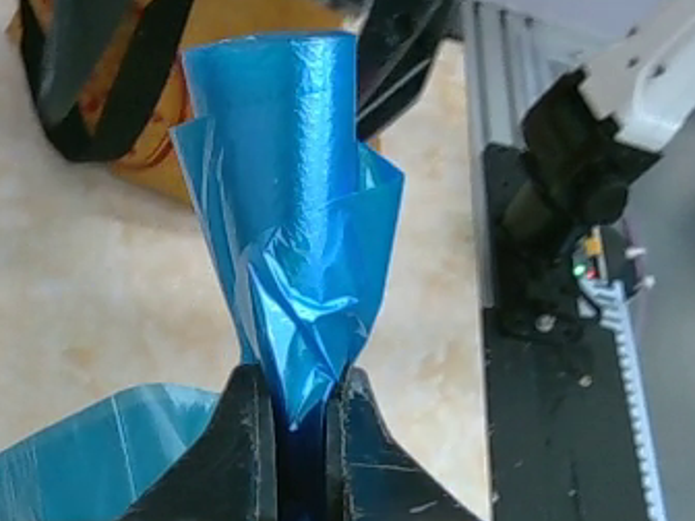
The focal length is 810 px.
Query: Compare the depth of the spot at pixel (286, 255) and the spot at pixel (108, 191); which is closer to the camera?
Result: the spot at pixel (286, 255)
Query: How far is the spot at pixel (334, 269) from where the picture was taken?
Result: 12.4 cm
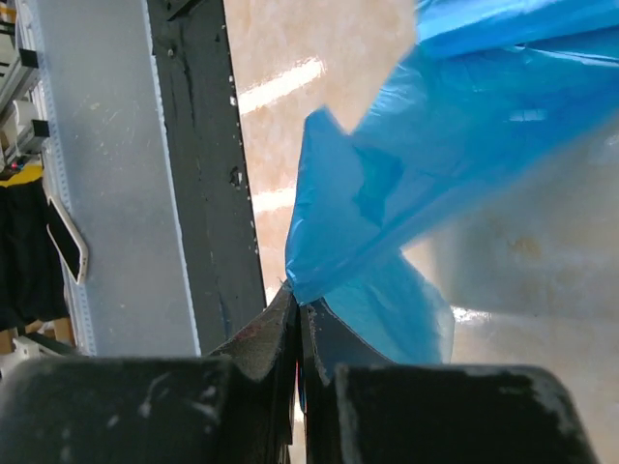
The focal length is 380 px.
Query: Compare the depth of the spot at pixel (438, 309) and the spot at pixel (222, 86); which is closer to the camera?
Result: the spot at pixel (438, 309)
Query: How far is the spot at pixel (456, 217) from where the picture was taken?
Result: 21.1 cm
